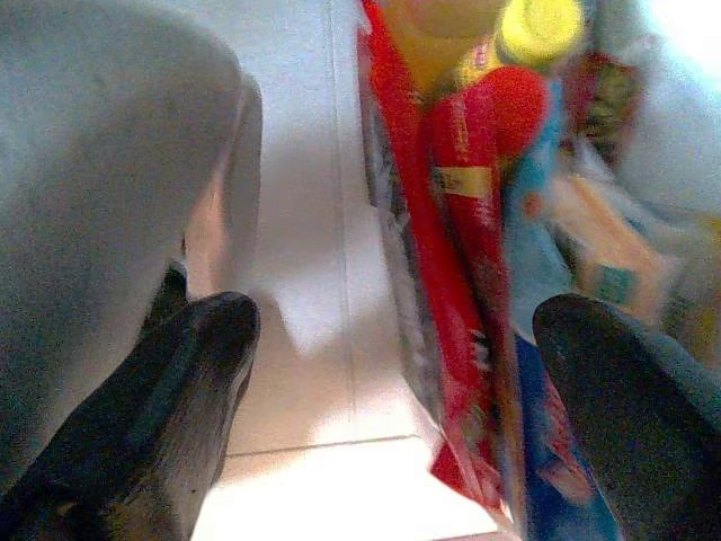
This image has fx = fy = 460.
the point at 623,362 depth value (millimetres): 71
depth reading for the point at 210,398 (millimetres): 75
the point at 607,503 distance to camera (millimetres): 77
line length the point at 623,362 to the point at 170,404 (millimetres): 68
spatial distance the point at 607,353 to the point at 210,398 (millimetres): 66
